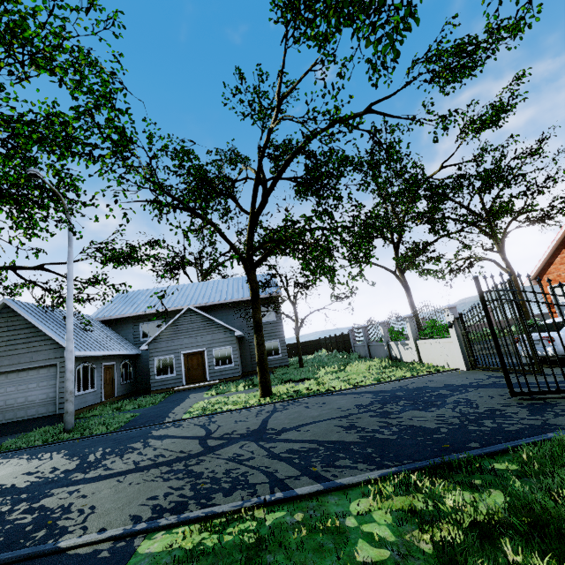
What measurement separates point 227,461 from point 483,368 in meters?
9.72

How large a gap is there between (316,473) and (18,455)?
397 inches

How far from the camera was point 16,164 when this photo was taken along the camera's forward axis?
1144 centimetres

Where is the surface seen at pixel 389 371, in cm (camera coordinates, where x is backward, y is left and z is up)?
(-1326, -503, -416)

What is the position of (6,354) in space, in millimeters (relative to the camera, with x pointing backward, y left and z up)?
(-14430, 14091, -3675)

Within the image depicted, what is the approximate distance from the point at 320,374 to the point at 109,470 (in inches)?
400

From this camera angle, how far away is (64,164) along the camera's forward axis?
503 inches

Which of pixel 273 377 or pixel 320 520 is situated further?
pixel 273 377

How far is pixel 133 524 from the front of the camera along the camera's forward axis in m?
3.89

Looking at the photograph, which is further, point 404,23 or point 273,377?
point 273,377

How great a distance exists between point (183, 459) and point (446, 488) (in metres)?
5.09

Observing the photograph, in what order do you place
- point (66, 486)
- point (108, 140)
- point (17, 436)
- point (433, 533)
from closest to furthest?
point (433, 533)
point (66, 486)
point (108, 140)
point (17, 436)

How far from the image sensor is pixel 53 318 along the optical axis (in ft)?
54.2

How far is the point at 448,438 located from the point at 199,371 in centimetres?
1747

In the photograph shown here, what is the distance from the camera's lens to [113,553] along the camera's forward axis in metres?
3.29

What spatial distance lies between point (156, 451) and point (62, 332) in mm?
12454

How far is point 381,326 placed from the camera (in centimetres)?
1795

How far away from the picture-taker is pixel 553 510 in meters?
2.73

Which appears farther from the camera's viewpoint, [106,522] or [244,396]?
[244,396]

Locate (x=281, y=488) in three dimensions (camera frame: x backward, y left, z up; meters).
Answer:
(-4.23, 0.02, -3.08)

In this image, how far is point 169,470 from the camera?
5.57 metres

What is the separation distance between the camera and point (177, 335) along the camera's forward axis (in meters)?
20.1

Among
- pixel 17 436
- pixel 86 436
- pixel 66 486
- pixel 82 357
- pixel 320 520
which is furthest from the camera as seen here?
pixel 82 357
